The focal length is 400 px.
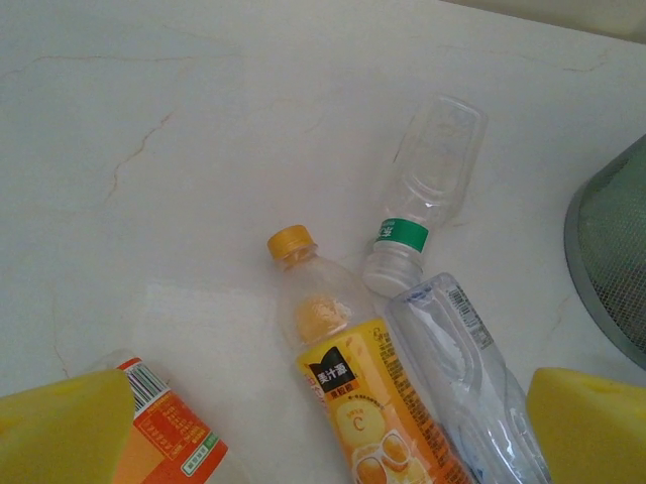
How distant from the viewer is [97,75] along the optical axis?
13.57 inches

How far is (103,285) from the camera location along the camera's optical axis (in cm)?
27.9

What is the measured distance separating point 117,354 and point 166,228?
9.5 cm

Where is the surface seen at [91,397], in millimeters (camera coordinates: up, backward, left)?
(-32, -79, 47)

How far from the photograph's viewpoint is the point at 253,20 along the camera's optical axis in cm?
39.4

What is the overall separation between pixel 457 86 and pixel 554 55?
137mm

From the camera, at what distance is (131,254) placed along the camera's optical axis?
0.290 metres

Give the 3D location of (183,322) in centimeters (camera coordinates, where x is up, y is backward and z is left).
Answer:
(-5.7, -27.8, 9.9)

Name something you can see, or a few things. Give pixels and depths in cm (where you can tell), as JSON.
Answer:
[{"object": "orange-labelled bottle", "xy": [167, 439], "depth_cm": 22.0}, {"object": "green band", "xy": [408, 234]}, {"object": "yellow-labelled juice bottle", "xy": [358, 388], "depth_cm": 22.1}, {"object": "crushed clear bottle", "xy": [464, 368]}]

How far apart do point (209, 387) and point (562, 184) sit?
13.98 inches

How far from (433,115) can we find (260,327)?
0.209 metres

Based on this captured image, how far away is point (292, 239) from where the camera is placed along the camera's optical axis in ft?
0.860

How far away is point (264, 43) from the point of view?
385 millimetres

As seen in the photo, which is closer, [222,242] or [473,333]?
[473,333]

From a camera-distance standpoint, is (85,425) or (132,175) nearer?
(85,425)

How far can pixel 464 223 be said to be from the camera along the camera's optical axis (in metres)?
0.341

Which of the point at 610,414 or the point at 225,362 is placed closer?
the point at 610,414

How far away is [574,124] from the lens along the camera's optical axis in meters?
0.403
